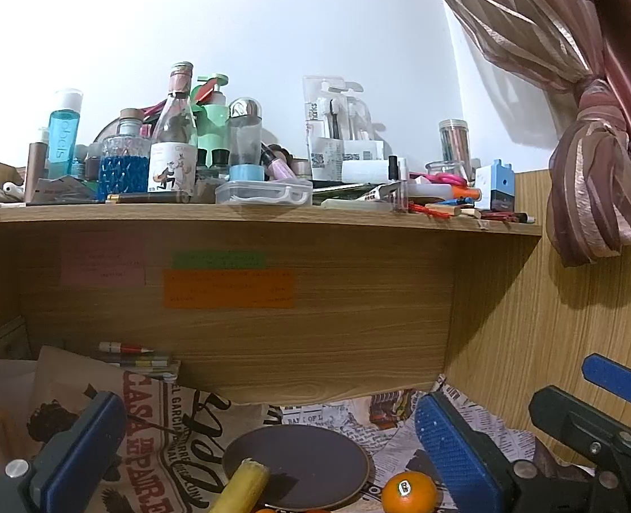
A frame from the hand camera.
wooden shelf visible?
yep

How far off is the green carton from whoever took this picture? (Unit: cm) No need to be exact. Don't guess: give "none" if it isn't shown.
none

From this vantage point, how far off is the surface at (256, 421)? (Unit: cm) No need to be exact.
About 50 cm.

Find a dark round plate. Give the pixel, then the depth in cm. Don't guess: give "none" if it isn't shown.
(316, 460), 42 cm

